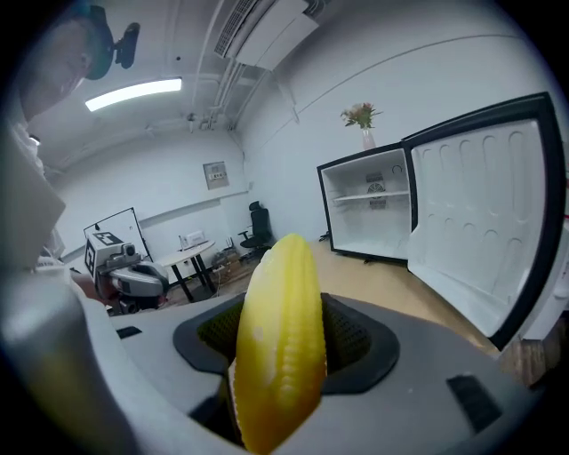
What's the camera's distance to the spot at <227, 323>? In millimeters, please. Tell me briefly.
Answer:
The spot at <227, 323> is at a depth of 66 mm.
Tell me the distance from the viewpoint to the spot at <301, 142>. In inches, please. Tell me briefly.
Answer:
The range from the camera to the spot at <301, 142> is 60.8 in.
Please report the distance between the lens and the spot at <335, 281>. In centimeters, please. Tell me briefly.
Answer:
Relative to the camera, the spot at <335, 281> sits at a depth of 51.8 cm.
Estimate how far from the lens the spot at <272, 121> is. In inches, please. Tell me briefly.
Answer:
Measured from the camera, the spot at <272, 121> is 70.8 in away.
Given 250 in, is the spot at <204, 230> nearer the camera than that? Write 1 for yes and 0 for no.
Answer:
1
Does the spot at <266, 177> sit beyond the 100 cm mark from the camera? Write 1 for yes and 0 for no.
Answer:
1
